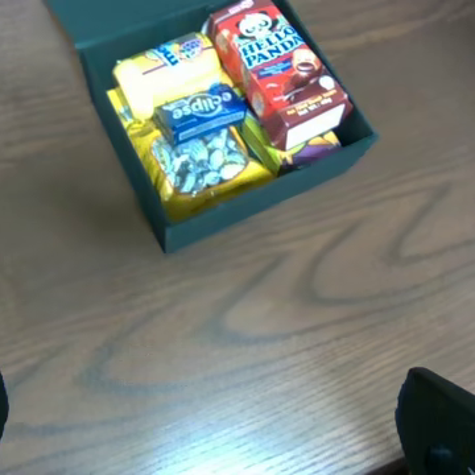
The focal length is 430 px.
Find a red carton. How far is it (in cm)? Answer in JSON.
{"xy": [298, 100], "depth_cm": 34.7}
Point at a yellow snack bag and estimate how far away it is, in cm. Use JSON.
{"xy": [202, 170], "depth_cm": 39.0}
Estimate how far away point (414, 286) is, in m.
0.410
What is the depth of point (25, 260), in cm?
39.2
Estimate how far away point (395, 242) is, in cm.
42.1
